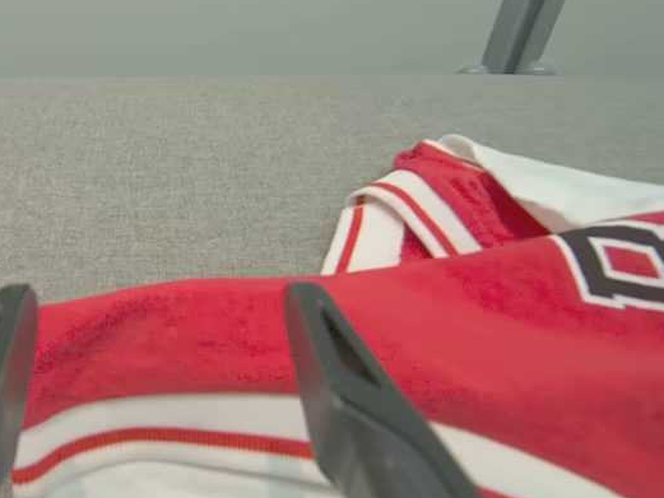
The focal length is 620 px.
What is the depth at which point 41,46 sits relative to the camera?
0.560 m

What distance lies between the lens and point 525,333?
16.3 centimetres

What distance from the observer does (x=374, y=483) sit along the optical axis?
0.244 ft

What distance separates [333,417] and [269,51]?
1.914 feet

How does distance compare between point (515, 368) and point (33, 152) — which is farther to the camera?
point (33, 152)

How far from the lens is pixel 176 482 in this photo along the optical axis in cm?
14.2

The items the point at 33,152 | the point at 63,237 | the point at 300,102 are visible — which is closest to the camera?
the point at 63,237

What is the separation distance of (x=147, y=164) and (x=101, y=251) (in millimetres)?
62

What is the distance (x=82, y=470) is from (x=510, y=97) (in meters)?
0.299

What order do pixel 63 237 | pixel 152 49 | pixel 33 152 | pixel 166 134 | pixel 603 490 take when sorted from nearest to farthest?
pixel 603 490 → pixel 63 237 → pixel 33 152 → pixel 166 134 → pixel 152 49

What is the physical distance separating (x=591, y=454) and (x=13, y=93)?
30.5 centimetres

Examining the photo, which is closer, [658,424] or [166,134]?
[658,424]

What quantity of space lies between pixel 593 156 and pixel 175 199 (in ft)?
0.620

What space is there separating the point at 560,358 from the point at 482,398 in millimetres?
24

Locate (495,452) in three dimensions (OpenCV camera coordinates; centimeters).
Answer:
(3.2, 4.1, 13.7)

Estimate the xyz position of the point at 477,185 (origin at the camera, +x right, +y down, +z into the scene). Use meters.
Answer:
(0.050, -0.023, 0.247)

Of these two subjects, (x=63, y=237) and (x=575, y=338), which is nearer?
(x=575, y=338)

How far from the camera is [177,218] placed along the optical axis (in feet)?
0.779

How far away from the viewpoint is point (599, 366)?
0.151 meters

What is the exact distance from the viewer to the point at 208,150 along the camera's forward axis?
282 millimetres

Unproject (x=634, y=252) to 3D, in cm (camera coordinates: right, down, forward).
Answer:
(7.4, 0.1, 18.1)

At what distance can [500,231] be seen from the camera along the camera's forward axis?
0.235 meters

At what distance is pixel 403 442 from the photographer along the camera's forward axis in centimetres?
7.7
